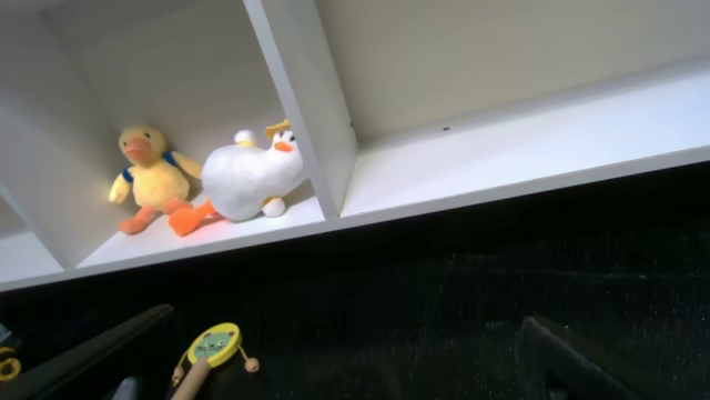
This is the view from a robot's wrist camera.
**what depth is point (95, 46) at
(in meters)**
The camera is 0.433 meters from point (95, 46).

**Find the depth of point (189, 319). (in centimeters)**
40.3 centimeters or so.

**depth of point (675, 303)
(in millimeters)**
Maybe 253 millimeters.

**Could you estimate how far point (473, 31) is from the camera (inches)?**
The camera is 16.5 inches from point (473, 31).

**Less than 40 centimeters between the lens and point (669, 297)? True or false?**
true

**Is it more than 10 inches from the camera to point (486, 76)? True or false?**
true

